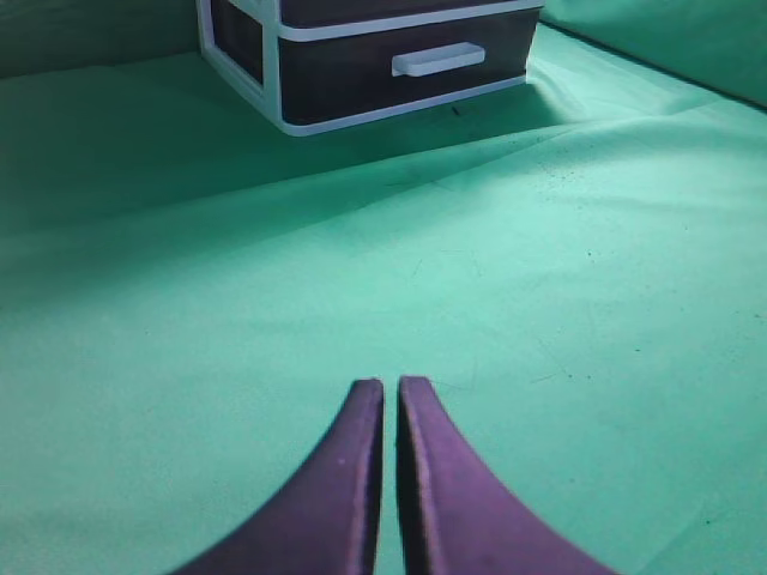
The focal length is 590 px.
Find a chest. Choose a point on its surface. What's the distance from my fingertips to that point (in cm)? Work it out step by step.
Where the fingertips would meet: at (394, 423), depth ≈ 12.0 cm
Chest: at (361, 61), depth ≈ 58.5 cm
Forward = object depth - fingertip depth = 58.5 - 12.0 = 46.5 cm
Right of the fingertips ≈ -2.4 cm
Down from the fingertips ≈ -23.6 cm
Straight-line distance = √(forward² + right² + down²) = √(46.5² + (-2.4)² + (-23.6)²) = 52.2 cm
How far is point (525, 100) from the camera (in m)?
0.705
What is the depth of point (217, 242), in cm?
44.9
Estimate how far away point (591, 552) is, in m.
0.294
